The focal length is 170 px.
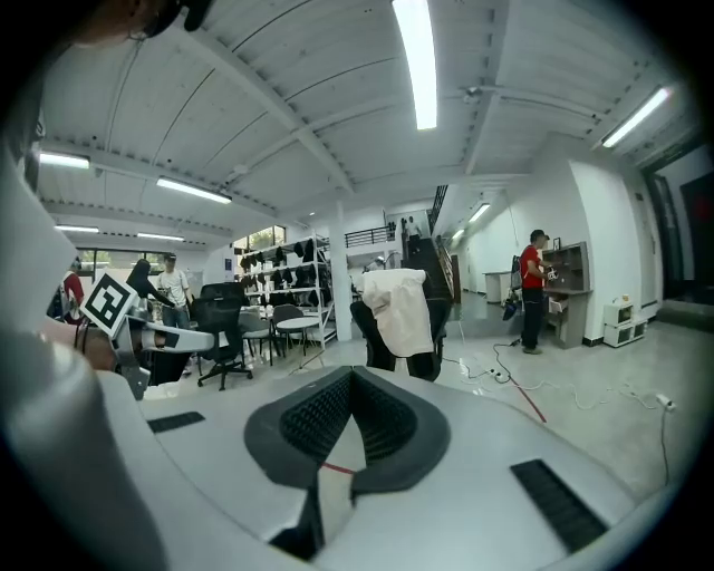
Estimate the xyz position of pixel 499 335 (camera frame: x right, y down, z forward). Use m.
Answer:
(2.299, 0.846, 2.210)

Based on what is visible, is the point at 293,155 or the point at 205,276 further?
the point at 205,276

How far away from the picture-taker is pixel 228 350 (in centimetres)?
146.5

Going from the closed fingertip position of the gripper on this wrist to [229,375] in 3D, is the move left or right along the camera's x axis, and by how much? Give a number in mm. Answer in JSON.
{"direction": "left", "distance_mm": 1674}

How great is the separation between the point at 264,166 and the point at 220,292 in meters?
1.914

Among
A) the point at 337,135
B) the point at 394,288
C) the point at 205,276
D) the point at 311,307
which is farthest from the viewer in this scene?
the point at 205,276

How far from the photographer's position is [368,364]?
1.119m

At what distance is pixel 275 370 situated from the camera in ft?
6.280

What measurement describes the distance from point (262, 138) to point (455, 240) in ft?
18.026

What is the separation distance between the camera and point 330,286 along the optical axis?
3.221 m

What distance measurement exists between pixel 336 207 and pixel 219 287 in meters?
2.382

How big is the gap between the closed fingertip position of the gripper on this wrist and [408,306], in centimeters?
59.1

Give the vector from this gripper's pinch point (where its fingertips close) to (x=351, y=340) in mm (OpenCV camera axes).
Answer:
(-96, 975, 2810)

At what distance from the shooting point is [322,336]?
262.6 centimetres

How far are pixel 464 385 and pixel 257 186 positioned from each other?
412.6cm

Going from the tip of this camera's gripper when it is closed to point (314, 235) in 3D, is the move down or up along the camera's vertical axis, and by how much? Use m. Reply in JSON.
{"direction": "up", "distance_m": 0.813}

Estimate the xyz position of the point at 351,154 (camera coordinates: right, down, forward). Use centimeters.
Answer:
(-8.4, -186.9, 210.2)

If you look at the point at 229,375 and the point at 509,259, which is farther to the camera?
the point at 509,259

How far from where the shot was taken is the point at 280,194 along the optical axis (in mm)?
2962

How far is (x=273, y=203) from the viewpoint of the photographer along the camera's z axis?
3.250m

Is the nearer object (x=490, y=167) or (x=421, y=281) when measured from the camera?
(x=421, y=281)

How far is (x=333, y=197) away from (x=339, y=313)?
2.207 m

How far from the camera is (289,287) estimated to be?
2918 millimetres

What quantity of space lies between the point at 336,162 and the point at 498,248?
4.096 metres

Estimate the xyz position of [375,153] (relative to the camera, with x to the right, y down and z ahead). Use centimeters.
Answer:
(25.7, -189.4, 210.0)

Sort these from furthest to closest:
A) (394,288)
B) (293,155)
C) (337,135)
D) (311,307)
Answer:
(311,307) > (293,155) > (337,135) > (394,288)

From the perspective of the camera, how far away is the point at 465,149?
6.122ft
